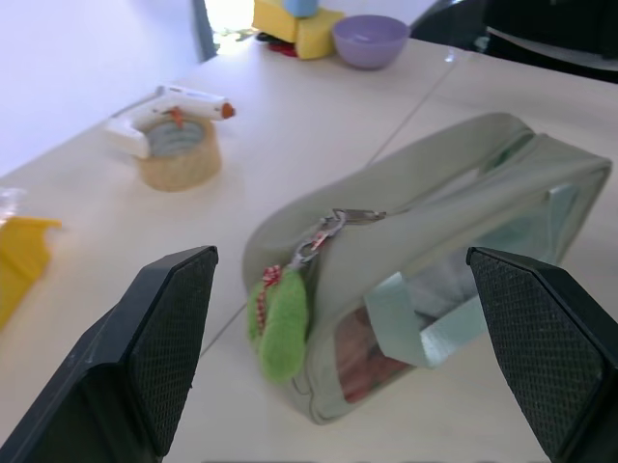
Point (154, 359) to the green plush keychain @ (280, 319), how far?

roughly 13.5 cm

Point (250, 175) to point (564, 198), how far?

roughly 33.8 cm

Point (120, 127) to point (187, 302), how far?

roughly 42.7 cm

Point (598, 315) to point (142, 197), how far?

roughly 47.1 cm

